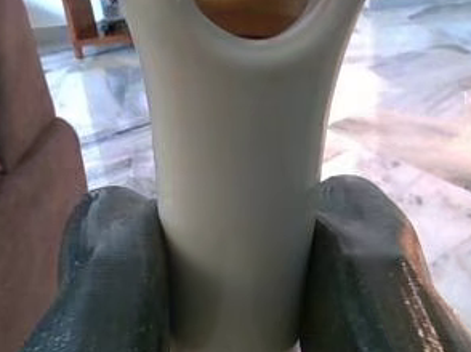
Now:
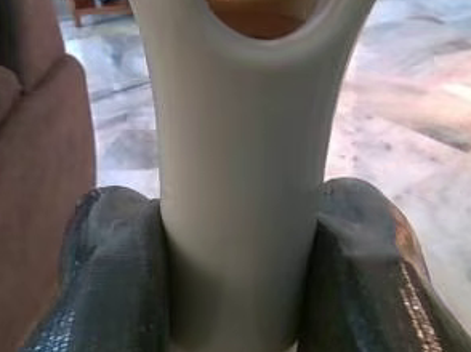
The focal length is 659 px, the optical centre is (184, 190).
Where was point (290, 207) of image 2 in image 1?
on the gripper
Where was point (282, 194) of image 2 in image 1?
on the gripper
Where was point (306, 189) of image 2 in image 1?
on the gripper
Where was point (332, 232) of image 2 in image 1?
on the gripper
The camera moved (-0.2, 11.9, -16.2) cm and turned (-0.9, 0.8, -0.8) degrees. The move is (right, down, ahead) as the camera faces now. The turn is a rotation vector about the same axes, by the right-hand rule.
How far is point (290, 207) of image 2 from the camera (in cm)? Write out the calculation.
Same point in image 1: it moves with the camera, so can't triangulate
Depth by eye ≈ 8.0 cm
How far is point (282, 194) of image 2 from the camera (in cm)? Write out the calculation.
Same point in image 1: it moves with the camera, so can't triangulate
Depth by eye ≈ 7.8 cm
